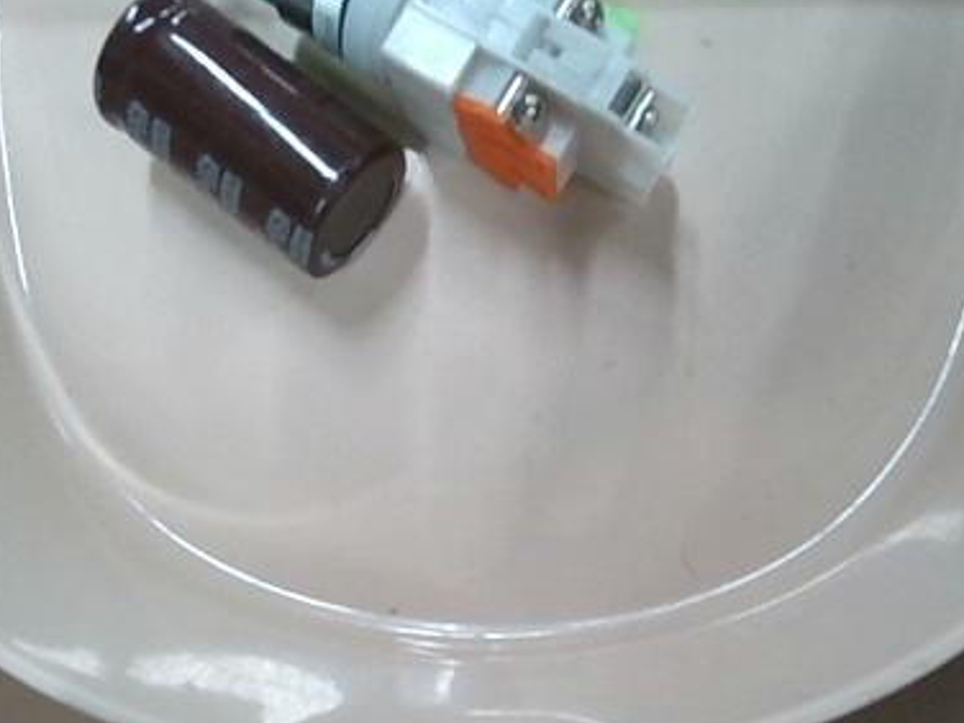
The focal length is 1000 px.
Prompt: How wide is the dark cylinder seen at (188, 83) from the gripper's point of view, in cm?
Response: Close to 3.0 cm.

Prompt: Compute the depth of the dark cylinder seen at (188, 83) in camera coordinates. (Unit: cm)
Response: Somewhere near 19.4 cm.

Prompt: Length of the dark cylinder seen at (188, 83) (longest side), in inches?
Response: Around 2.5 in, longest side.

